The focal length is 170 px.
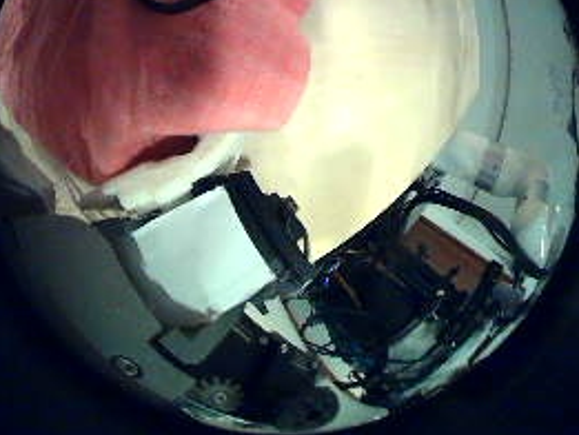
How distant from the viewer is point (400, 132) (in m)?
0.11

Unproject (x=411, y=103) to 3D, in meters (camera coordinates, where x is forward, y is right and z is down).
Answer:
(0.096, 0.104, -0.078)

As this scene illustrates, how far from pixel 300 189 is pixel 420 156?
0.17 m

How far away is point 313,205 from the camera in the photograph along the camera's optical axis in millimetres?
114

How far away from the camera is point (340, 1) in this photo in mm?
29

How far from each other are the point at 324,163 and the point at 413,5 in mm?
143

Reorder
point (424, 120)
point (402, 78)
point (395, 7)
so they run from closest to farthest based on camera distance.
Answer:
point (395, 7)
point (402, 78)
point (424, 120)

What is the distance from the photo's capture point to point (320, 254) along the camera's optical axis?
17.5 cm

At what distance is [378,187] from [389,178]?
1.7 centimetres

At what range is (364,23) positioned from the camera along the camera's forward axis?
4.0cm

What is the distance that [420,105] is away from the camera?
105 millimetres

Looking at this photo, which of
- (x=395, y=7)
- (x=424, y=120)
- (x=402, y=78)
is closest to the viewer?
(x=395, y=7)

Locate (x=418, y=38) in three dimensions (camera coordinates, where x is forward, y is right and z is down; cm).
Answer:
(5.6, 10.8, -11.5)

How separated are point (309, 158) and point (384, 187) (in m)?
0.11

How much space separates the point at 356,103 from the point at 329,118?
0.02 meters

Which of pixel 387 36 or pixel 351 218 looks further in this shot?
pixel 351 218

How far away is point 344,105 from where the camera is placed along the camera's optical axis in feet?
0.23

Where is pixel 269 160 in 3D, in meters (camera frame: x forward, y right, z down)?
(0.075, -0.009, -0.025)

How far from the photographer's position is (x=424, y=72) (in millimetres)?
82

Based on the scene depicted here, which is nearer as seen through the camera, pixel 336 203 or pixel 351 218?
pixel 336 203

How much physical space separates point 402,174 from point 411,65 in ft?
0.36

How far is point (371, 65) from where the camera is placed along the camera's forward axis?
6.0 centimetres

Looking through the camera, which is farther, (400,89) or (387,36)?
(400,89)
